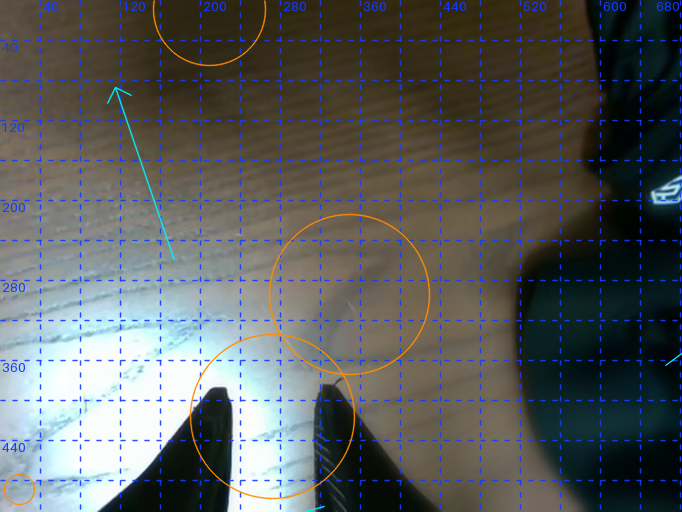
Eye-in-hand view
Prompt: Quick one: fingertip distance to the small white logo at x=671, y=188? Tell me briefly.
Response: About 23.0 centimeters straight-line.

